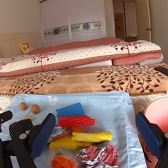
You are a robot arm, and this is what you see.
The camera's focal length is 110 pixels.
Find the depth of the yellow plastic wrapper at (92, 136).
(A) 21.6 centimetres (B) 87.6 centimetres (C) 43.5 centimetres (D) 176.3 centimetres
(A)

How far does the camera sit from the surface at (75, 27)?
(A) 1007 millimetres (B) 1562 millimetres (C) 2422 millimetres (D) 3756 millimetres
(C)

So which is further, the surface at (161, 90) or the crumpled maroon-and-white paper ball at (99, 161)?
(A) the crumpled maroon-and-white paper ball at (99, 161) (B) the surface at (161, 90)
(B)

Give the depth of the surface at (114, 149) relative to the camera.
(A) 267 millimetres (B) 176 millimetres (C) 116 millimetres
(B)

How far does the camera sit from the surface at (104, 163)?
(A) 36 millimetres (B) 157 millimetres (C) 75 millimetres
(B)

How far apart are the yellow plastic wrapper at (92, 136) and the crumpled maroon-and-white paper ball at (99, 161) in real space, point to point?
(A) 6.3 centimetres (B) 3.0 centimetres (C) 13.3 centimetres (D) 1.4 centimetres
(A)

